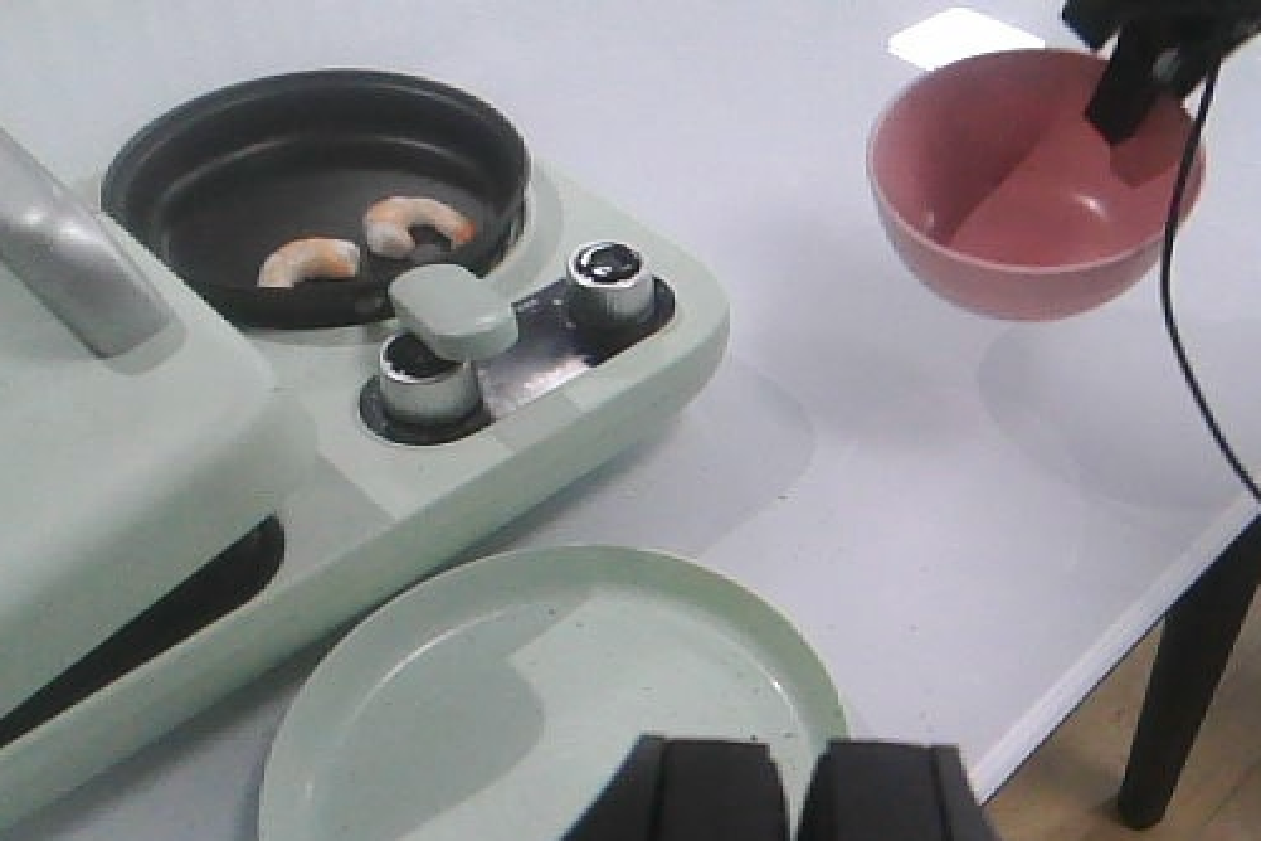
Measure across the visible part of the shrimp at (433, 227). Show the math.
True size ≈ 4.4 cm
Opposite edges: (363, 227), (474, 227)
Size in the image = 474 - 363 = 111 px
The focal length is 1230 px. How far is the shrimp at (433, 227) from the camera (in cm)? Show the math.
Distance = focal length × true size / size in the image = 1230 × 4.4 / 111 = 48.8 cm
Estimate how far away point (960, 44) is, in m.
0.789
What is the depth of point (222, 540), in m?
0.356
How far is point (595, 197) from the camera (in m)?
0.547
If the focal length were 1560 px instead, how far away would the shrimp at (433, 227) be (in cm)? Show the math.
Distance = focal length × true size / size in the image = 1560 × 4.4 / 111 = 61.8 cm
